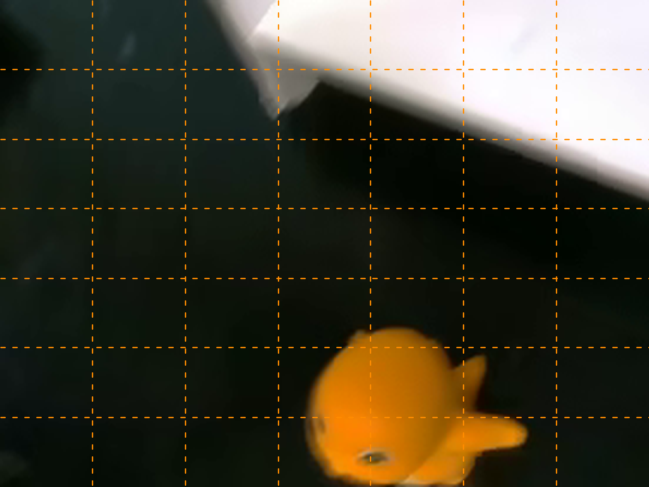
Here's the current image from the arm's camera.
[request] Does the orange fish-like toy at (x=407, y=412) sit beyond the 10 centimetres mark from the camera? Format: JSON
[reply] {"result": true}
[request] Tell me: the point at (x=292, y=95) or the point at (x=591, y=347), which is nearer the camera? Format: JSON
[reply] {"result": "point at (x=591, y=347)"}
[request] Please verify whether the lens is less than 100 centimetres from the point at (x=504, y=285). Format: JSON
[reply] {"result": true}
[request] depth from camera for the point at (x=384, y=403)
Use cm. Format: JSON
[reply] {"result_cm": 33.5}
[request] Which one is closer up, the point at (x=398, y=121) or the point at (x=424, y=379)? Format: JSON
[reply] {"result": "point at (x=424, y=379)"}
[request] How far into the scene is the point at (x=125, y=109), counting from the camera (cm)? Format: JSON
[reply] {"result_cm": 61.5}
